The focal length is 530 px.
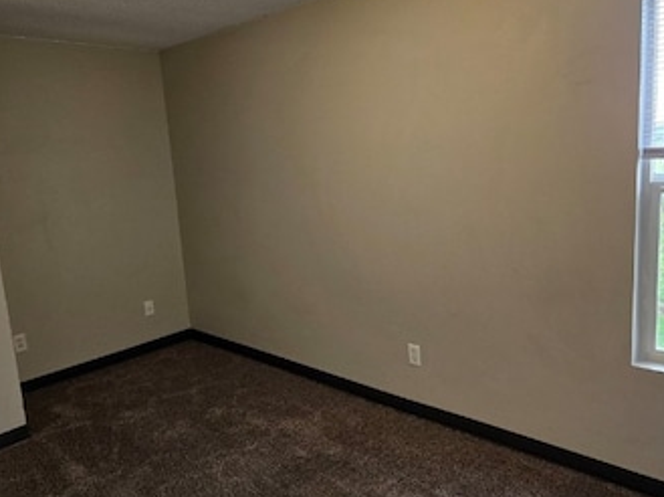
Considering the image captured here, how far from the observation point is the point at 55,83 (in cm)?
354

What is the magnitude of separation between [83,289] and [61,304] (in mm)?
174

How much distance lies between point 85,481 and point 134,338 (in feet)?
5.55

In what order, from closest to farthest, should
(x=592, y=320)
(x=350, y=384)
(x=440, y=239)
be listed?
(x=592, y=320)
(x=440, y=239)
(x=350, y=384)

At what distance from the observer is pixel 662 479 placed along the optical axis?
2.16m

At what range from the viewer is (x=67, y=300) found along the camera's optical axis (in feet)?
12.3

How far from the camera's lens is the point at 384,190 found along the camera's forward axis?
2838 millimetres

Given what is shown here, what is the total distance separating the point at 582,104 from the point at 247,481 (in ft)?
7.18

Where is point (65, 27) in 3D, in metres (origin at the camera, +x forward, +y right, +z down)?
(3.18, -1.63, -1.36)

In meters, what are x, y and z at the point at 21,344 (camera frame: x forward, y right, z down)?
(3.55, -2.07, 0.63)

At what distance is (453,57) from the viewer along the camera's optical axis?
7.90 feet

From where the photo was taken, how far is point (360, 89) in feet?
9.21

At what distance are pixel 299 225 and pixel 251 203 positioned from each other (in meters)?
0.49

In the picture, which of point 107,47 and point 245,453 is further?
point 107,47

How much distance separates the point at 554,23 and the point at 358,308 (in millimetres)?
1798

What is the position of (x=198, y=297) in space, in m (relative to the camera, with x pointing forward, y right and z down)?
(4.33, -1.09, 0.39)

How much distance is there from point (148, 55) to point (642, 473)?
13.2ft

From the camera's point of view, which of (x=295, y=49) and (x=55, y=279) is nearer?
(x=295, y=49)

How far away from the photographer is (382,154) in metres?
2.79

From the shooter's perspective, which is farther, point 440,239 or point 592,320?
point 440,239

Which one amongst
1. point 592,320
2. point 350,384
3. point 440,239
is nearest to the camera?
point 592,320

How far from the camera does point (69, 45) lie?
3.58 metres

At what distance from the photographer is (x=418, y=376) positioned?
9.59 ft
